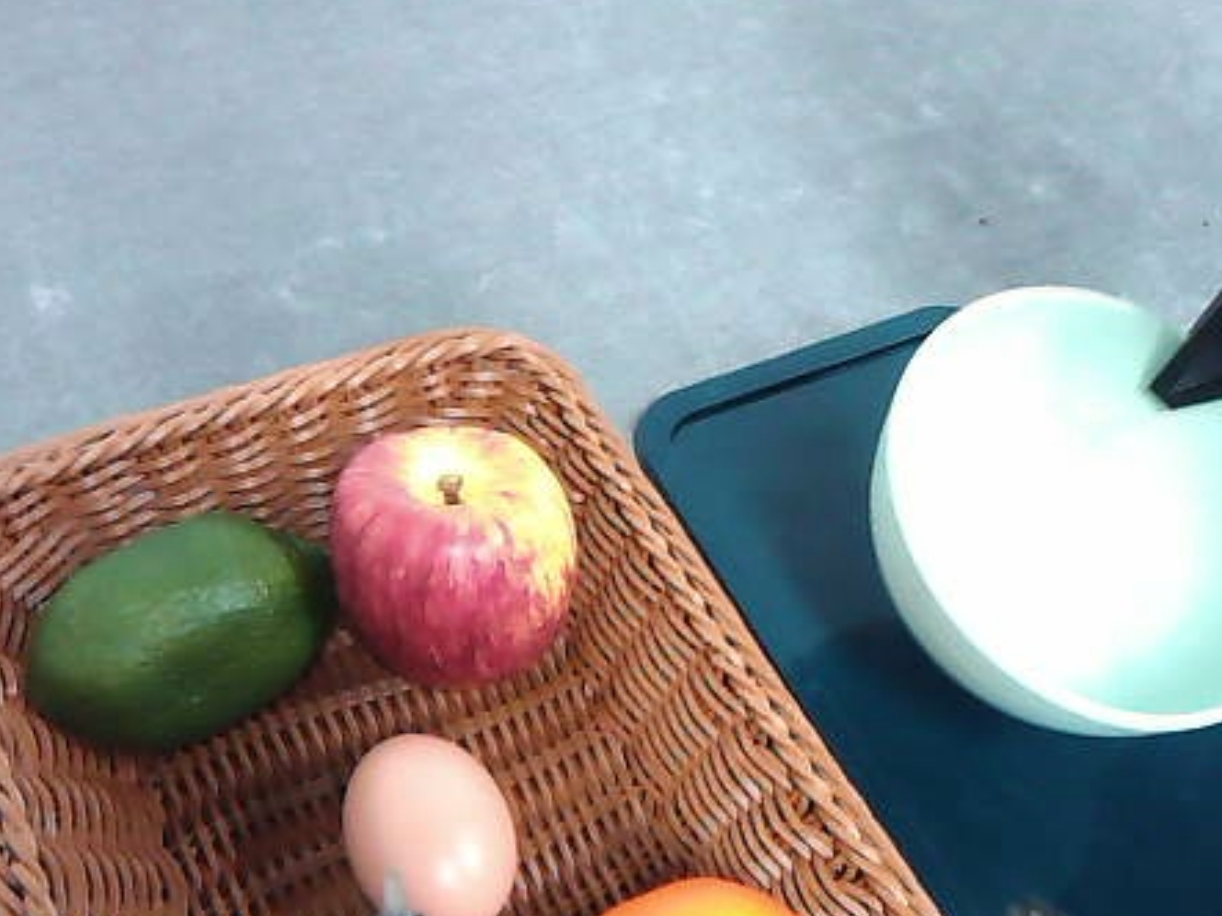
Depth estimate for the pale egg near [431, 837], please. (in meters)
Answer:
0.327 m
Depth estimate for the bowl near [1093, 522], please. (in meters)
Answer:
0.437 m
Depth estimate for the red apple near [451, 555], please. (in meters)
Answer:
0.339 m
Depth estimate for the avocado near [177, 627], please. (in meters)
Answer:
0.335 m
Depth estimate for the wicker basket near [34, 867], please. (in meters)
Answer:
0.296 m
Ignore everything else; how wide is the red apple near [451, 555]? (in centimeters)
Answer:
6.8 cm
